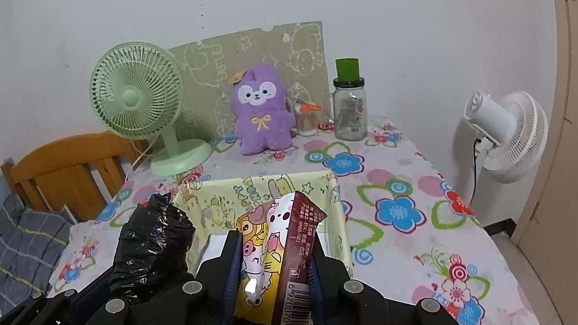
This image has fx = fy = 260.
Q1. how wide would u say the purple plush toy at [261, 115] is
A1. 12.7 cm

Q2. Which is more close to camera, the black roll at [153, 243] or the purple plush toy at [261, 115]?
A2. the black roll

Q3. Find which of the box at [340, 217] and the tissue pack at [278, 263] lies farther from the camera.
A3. the box

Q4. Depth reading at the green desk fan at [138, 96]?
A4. 45.0 cm

